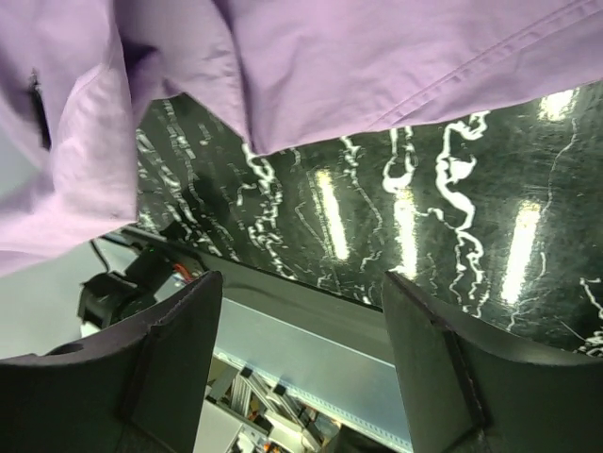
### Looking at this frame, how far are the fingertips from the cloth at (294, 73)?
0.15 metres

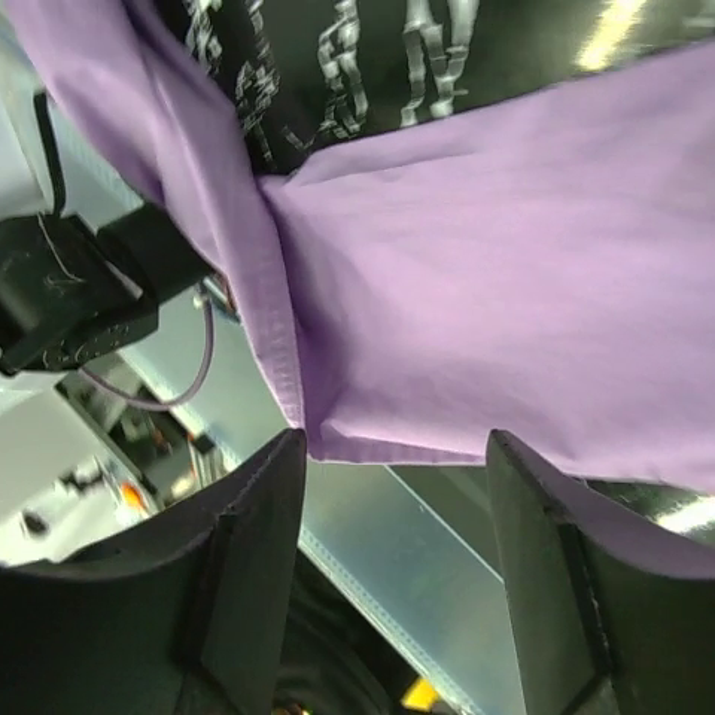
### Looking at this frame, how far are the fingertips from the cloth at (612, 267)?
0.12 metres

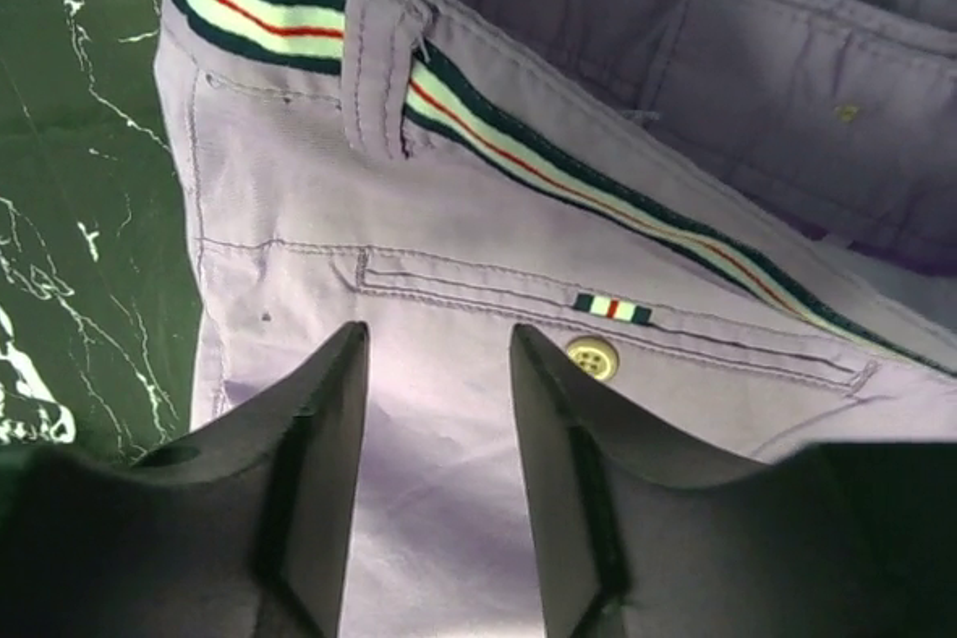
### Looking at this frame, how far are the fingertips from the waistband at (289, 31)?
0.07 metres

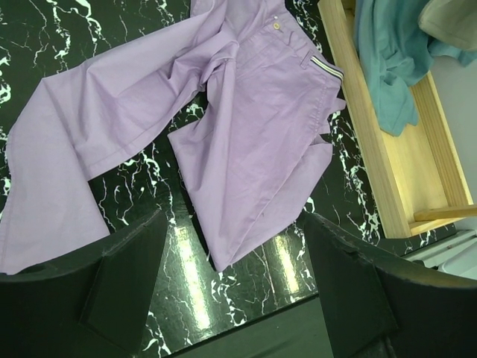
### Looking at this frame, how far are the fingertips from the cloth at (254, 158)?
0.40 metres

